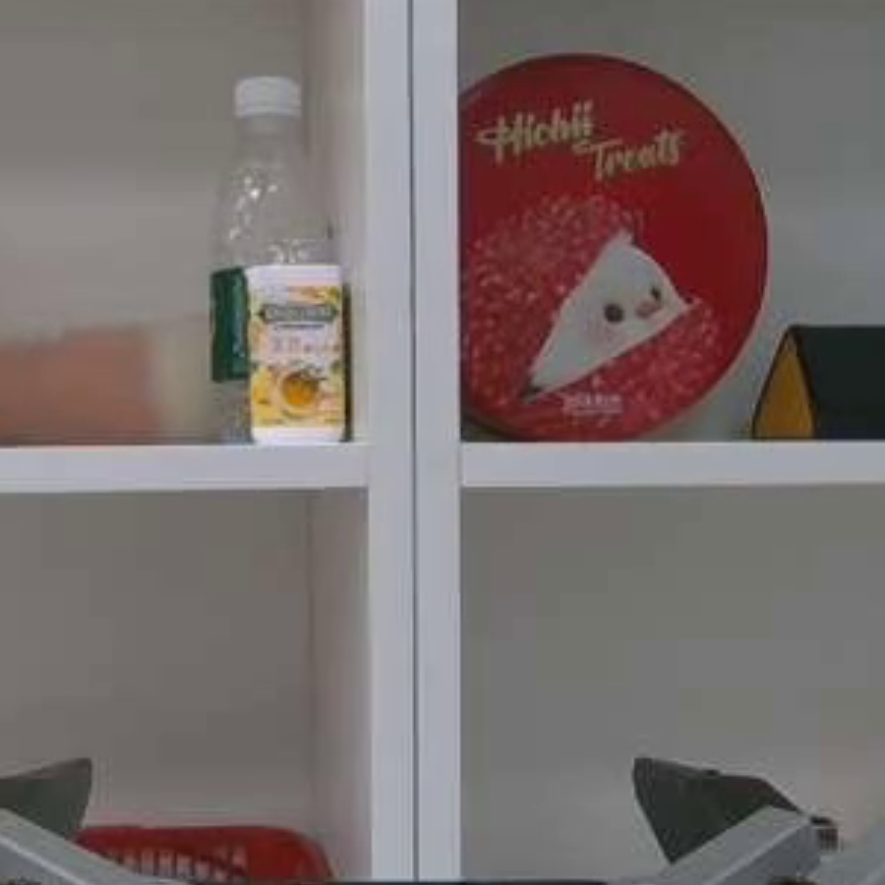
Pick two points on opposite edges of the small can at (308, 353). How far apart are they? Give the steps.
Physical size ≈ 4.1 cm
Edges: (249, 355), (343, 352)
Apparent size = √((343 − 249)² + (355 − 352)²) = 94 px
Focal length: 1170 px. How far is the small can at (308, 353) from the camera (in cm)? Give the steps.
Distance = focal length × physical size ÷ apparent size = 1170 × 4.1 ÷ 94 = 51.0 cm
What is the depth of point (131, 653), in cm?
70.6
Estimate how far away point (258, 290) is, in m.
0.511
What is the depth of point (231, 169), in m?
0.572
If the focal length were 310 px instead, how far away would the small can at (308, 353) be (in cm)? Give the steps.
Distance = focal length × physical size ÷ apparent size = 310 × 4.1 ÷ 94 = 13.5 cm
